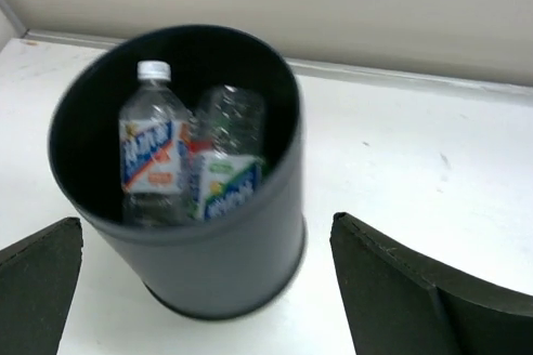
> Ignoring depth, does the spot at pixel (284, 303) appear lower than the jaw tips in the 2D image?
yes
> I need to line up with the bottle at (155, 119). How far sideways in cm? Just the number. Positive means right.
-5.6
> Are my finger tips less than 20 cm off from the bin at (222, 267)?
no
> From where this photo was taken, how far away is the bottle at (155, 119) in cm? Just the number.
40.7
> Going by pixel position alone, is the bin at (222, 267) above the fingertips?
no
